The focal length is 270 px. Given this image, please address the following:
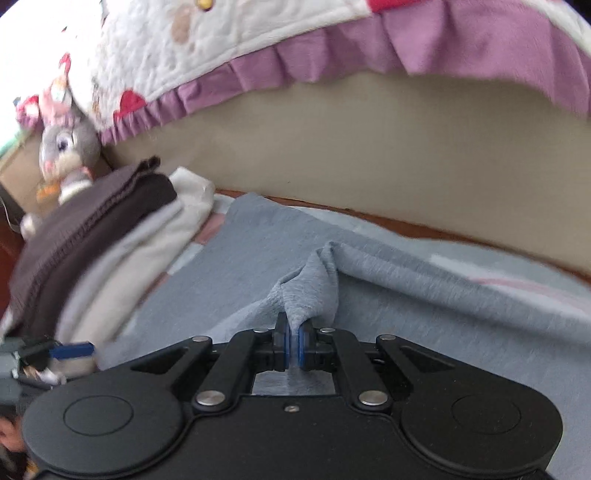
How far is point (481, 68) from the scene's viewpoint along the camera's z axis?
11.9 centimetres

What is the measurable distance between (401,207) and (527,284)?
15.5 cm

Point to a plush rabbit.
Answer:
(68, 144)

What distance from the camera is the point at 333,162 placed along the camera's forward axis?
284mm

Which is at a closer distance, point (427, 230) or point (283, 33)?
point (283, 33)

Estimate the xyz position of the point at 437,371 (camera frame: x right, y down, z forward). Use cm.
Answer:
(4.3, 3.6, 7.1)

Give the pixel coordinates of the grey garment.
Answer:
(310, 292)

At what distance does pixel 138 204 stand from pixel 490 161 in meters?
0.385

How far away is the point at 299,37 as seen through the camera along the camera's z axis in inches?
6.97

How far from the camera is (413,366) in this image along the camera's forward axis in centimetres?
6.9

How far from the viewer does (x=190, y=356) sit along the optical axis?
2.94 inches

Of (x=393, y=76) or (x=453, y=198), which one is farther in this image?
(x=453, y=198)

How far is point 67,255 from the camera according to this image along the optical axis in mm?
236

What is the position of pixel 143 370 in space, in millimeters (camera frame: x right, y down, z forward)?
(-47, 35, 68)

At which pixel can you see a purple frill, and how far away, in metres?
[332, 63], 0.189 metres

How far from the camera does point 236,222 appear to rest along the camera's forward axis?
34.8cm

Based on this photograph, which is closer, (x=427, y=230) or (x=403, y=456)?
(x=403, y=456)

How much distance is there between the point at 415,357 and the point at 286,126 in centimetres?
27.0

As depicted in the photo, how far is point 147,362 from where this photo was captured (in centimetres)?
7.0

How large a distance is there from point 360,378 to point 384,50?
215 millimetres
